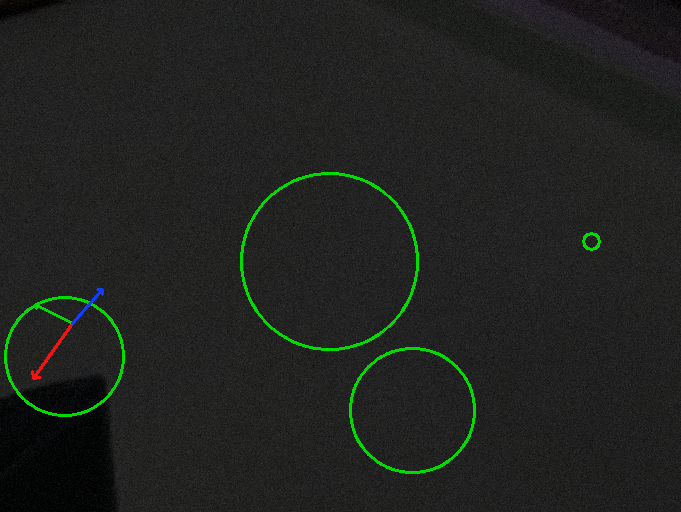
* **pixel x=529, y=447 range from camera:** 15 cm
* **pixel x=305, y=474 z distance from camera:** 16 cm
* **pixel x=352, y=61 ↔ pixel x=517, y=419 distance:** 14 cm
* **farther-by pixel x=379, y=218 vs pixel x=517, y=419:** 5 cm
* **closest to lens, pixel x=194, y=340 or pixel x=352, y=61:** Pixel x=194, y=340
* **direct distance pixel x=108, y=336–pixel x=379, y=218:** 7 cm
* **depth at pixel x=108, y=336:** 20 cm
